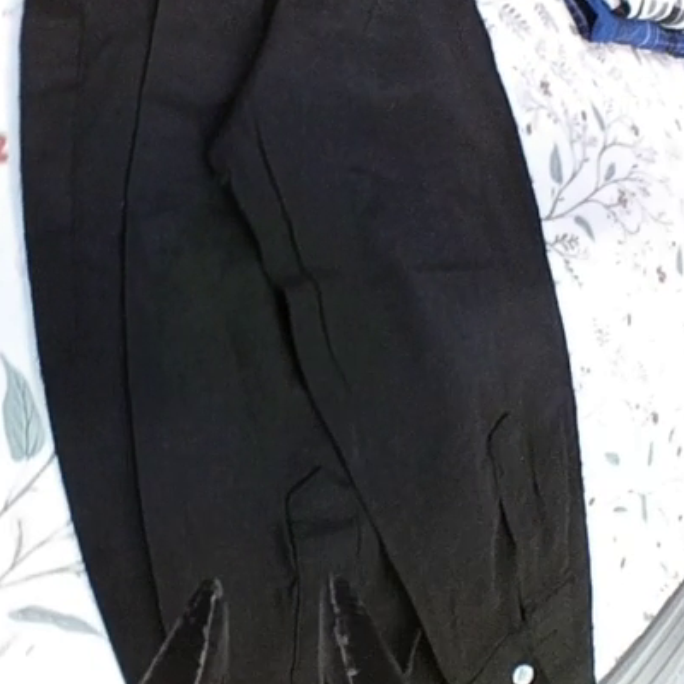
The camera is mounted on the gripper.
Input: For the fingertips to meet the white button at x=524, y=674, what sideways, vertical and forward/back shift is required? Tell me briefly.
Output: Head 5.1in right, 7.5in down and 3.0in forward.
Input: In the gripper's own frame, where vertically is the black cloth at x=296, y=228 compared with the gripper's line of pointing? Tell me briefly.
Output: About 0.8in up.
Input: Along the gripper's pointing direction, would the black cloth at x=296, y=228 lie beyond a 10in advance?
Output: No
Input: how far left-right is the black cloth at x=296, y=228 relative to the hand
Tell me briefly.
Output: That's 0.3in right.
